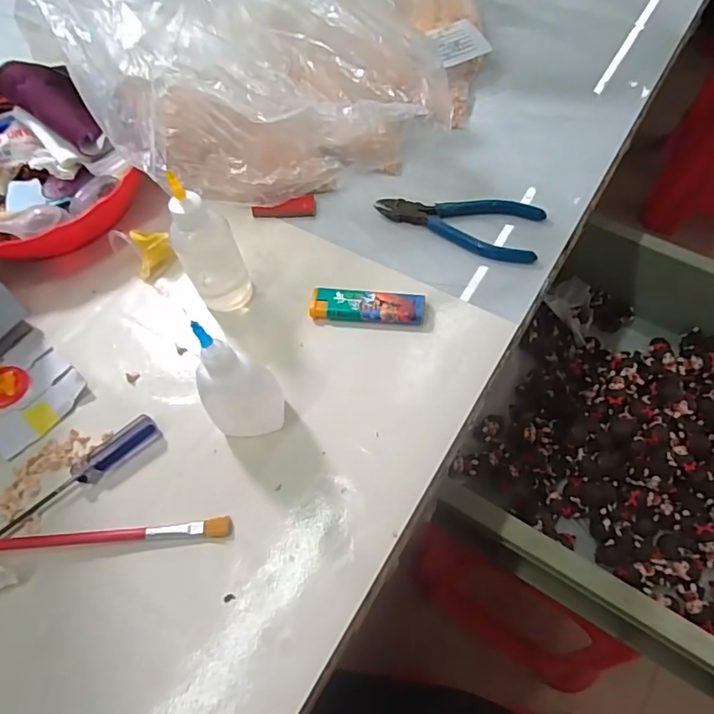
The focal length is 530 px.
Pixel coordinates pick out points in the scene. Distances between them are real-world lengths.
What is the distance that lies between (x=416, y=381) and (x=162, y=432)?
0.531 feet

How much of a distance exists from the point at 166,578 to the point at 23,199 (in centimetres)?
30.5

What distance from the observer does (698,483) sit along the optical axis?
21.13 inches

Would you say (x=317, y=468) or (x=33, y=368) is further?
(x=33, y=368)

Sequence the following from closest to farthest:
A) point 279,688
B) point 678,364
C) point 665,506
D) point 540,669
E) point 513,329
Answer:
point 279,688 → point 513,329 → point 665,506 → point 678,364 → point 540,669

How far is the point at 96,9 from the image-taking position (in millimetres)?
334

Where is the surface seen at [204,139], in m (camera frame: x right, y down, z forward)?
(-0.096, -0.138, 0.345)

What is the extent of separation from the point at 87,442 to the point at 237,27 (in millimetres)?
315

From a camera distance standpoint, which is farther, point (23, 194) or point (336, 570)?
point (23, 194)

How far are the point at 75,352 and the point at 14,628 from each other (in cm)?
16.8

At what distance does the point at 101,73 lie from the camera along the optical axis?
335mm

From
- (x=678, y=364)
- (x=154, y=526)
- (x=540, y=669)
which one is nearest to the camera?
(x=154, y=526)

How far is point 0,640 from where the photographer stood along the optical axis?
0.29 meters

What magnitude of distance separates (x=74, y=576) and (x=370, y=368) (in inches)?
8.02

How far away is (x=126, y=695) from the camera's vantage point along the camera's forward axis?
10.63 inches

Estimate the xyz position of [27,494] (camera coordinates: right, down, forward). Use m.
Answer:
(-0.193, 0.081, 0.323)

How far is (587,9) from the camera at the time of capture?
1.807 feet

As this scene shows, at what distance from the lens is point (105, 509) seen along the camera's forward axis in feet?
1.05

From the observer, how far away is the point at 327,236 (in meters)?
0.41

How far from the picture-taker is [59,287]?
0.40 m

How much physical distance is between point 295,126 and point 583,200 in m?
0.23

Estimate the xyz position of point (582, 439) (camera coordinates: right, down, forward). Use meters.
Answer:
(0.247, 0.090, 0.560)

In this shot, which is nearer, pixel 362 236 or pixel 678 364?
pixel 362 236
